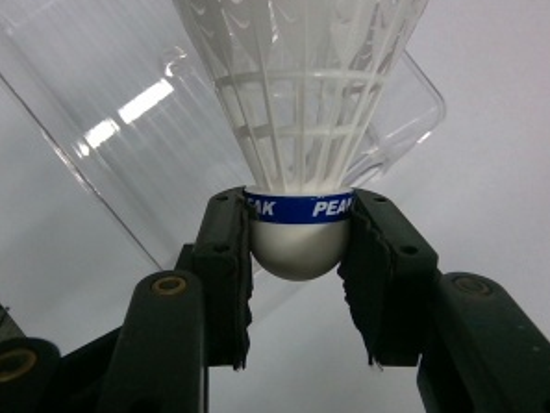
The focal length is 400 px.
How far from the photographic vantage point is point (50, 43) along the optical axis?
24.5 centimetres

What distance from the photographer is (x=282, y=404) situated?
0.838ft

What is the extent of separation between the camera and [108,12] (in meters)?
0.251

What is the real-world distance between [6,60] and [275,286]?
219 millimetres

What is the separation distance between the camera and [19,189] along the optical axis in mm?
239

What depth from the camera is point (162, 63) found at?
0.254 meters

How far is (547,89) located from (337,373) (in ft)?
0.812

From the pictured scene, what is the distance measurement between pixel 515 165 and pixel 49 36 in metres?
0.322

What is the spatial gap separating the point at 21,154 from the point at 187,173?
10.2 centimetres

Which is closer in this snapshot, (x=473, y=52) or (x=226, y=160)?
(x=226, y=160)

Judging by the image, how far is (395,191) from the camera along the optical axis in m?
0.273

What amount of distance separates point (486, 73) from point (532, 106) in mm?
41

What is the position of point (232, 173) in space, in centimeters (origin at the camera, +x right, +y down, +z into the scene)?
(-2.7, -2.1, 25.7)

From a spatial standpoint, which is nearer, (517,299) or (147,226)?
(147,226)

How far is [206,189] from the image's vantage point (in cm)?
25.5

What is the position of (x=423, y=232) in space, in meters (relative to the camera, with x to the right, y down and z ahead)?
(0.100, 0.018, 0.275)

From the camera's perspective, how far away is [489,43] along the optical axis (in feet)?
0.946

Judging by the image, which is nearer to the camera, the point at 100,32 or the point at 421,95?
the point at 100,32

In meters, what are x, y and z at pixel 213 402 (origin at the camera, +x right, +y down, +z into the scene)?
(-0.038, 0.123, 0.249)

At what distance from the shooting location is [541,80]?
0.293 meters

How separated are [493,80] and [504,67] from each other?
1.3 cm
